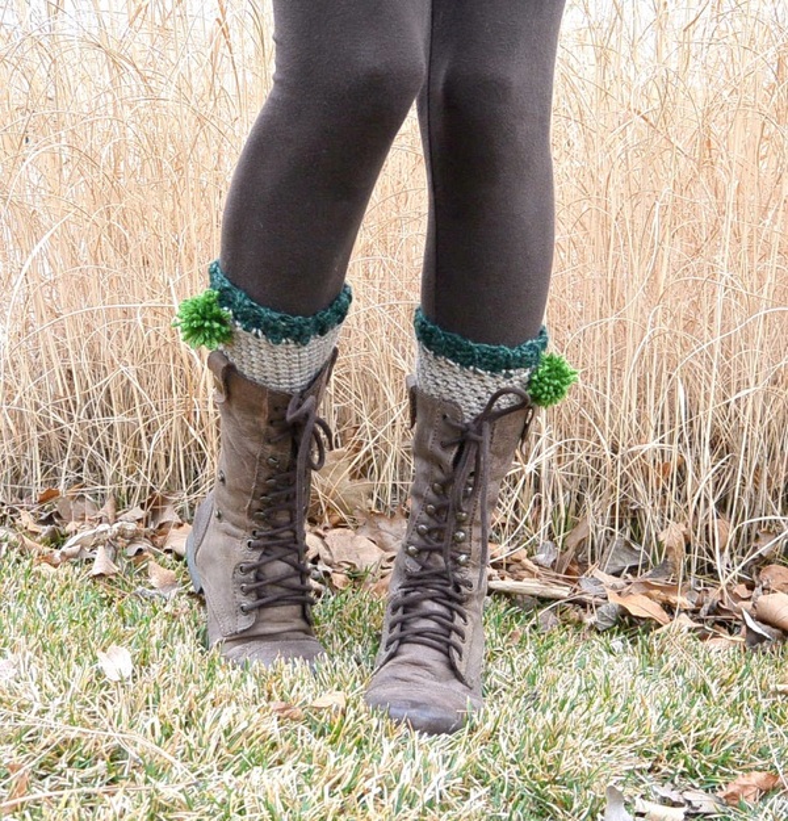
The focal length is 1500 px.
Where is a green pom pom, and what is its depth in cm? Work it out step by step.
Position in the image: (204, 321)
Edges: (183, 301), (229, 340)
Apparent span = sqrt((229 - 183)^2 + (340 - 301)^2) = 60 px
True span: about 5.5 cm
Distance = focal length * true span / apparent span = 1500 * 5.5 / 60 = 137.5 cm
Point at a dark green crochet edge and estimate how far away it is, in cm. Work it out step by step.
Position in the image: (275, 318)
Edges: (210, 287), (340, 323)
Apparent span = sqrt((340 - 210)^2 + (323 - 287)^2) = 135 px
True span: about 12.1 cm
Distance = focal length * true span / apparent span = 1500 * 12.1 / 135 = 134.4 cm
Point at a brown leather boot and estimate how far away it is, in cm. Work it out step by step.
Position in the image: (444, 564)
Edges: (418, 729), (499, 390)
Apparent span = sqrt((499 - 418)^2 + (729 - 390)^2) = 349 px
True span: about 33.0 cm
Distance = focal length * true span / apparent span = 1500 * 33.0 / 349 = 141.8 cm
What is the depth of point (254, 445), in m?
1.414
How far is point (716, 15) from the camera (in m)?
1.861
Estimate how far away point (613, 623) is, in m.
1.696
